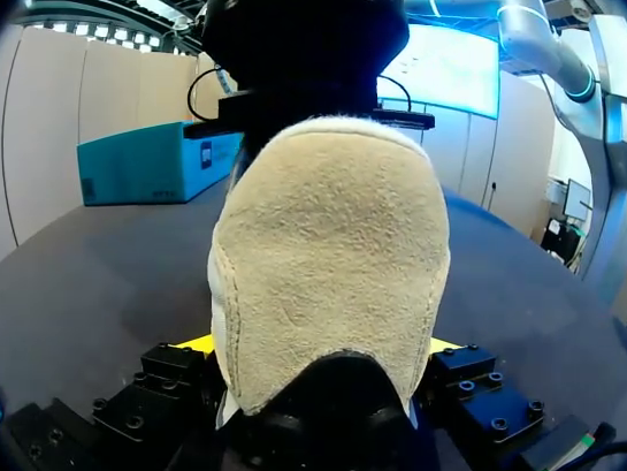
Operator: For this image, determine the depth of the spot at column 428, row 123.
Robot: 114 mm
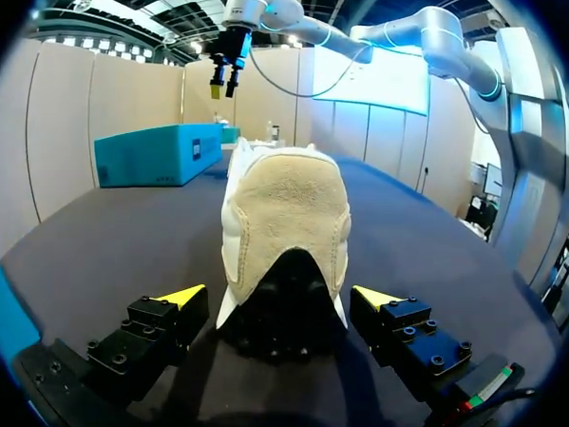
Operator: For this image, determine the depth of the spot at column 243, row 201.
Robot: 85 mm
